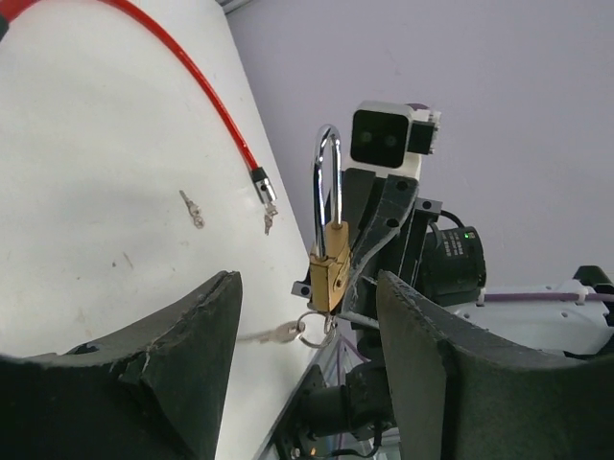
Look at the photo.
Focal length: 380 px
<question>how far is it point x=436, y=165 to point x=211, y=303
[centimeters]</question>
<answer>70.5 cm</answer>
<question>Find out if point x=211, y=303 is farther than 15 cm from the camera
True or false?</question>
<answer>false</answer>
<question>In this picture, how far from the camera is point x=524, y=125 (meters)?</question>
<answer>0.688 m</answer>
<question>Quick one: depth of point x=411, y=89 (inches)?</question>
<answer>28.9 in</answer>
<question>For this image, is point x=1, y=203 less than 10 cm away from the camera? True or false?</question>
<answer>false</answer>
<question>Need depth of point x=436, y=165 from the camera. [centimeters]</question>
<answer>73.5 cm</answer>
